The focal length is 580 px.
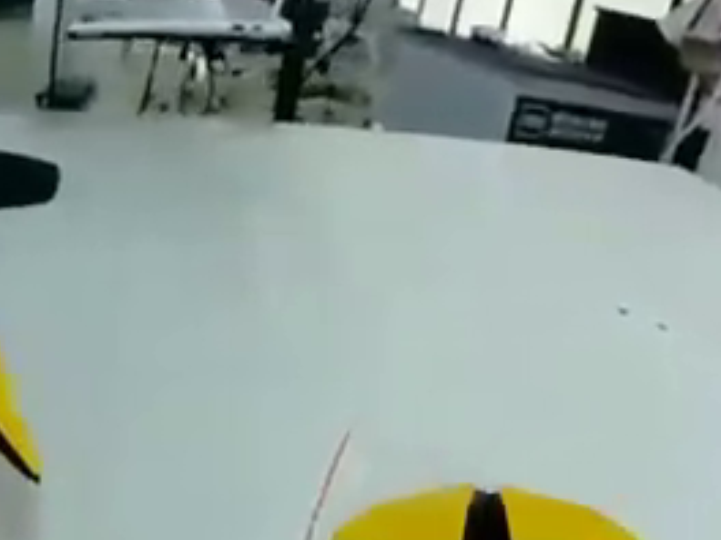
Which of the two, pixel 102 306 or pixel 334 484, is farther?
pixel 102 306

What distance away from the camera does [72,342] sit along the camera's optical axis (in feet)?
0.984

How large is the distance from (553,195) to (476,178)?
9.9 cm

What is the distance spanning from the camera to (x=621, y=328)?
0.408 metres

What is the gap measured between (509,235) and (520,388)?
0.245 m

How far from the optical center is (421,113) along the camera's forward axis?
290.4cm

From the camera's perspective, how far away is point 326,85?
4.191 meters

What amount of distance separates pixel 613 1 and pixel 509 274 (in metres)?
4.457

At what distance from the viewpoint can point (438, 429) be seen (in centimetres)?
29.0

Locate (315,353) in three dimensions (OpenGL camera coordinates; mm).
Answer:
(-27, -48, -335)

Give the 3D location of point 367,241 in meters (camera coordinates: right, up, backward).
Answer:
(0.006, 0.024, -0.480)

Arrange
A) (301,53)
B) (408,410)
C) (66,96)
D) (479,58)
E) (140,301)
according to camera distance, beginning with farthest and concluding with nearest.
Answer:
1. (66,96)
2. (479,58)
3. (301,53)
4. (140,301)
5. (408,410)

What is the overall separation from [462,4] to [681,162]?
10.378ft

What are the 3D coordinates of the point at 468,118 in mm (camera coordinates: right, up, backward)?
(487, 698, -2564)

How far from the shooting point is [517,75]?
7.582 ft

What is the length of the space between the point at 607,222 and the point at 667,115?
8.385 ft

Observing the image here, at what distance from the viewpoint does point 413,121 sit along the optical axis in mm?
2988

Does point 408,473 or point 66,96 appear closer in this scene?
point 408,473

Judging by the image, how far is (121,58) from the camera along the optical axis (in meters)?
3.820

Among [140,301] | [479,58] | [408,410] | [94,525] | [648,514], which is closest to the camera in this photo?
[94,525]

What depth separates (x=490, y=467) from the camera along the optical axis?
0.268 meters

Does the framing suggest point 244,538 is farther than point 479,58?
No

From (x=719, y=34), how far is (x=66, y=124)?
9.217 ft
